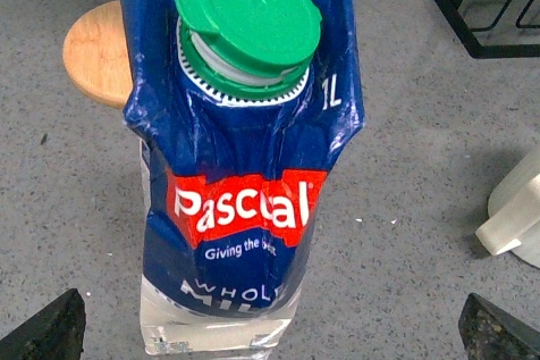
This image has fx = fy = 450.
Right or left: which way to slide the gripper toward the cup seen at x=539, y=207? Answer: right
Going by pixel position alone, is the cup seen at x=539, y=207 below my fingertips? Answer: no
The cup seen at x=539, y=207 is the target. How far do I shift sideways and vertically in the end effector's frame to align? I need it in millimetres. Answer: 154 millimetres right, 43 millimetres down
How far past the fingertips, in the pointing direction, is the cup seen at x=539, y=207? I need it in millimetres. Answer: about 130 millimetres
